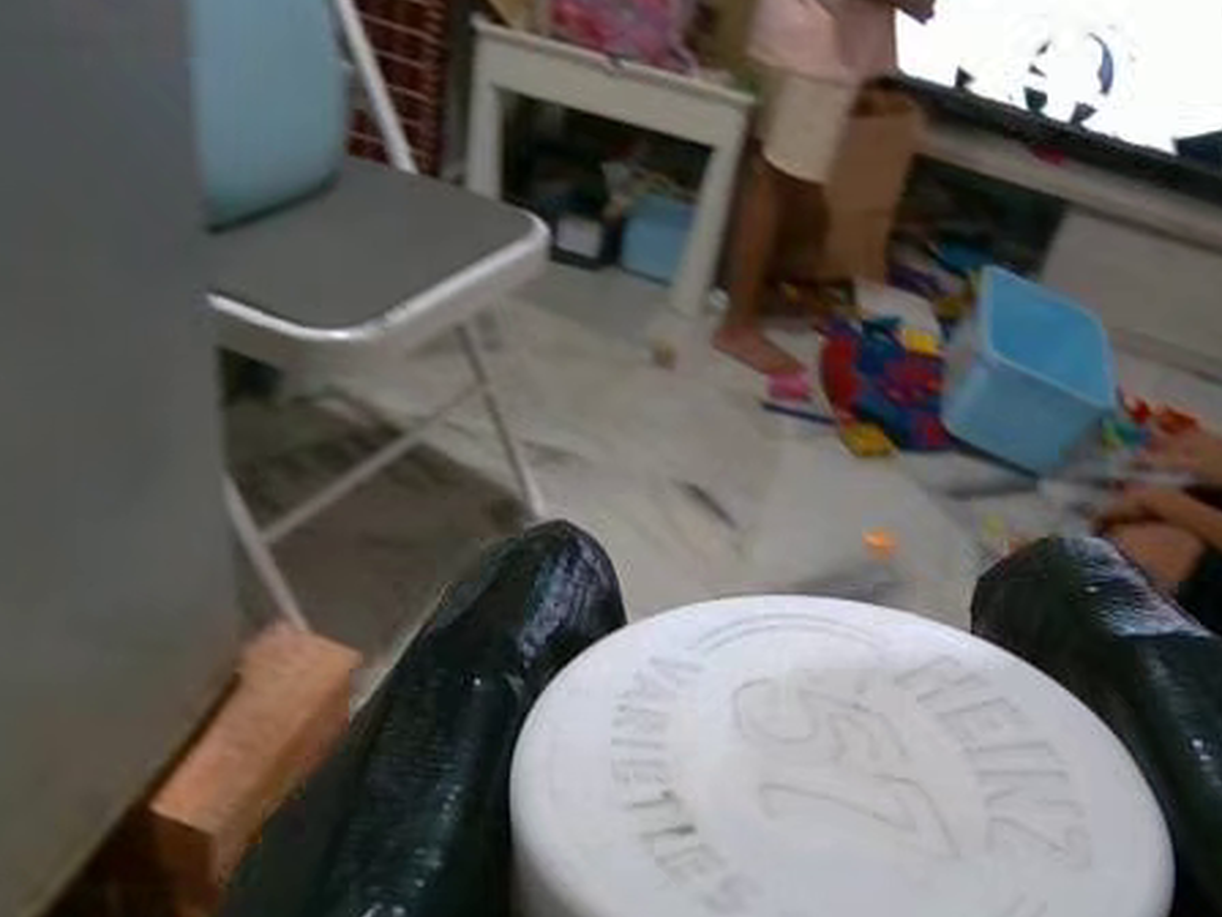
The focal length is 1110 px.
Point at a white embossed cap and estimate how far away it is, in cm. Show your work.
Pixel: (846, 866)
Endpoints: (520, 896), (1169, 891)
Size in pixels = √((1169 − 520)² + (896 − 891)²) = 649 px
Actual size ≈ 3.5 cm
Depth = focal length × actual size / size in pixels = 1110 × 3.5 / 649 = 6.0 cm
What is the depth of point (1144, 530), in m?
1.44
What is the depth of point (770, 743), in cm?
6.5
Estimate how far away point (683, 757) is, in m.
0.06
